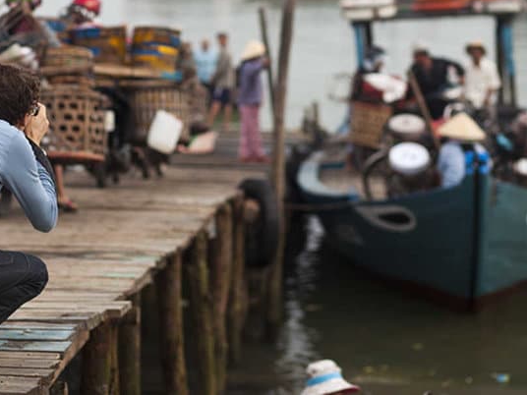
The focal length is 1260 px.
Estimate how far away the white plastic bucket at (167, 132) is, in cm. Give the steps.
Endpoints: (171, 113), (157, 151)
Physical size ≈ 34.1 cm
Size in pixels = √((171 - 157)² + (151 - 113)²) = 40 px
Distance from the camera = focal length · physical size / size in pixels = 1260 · 34.1 / 40 = 1074.2 cm
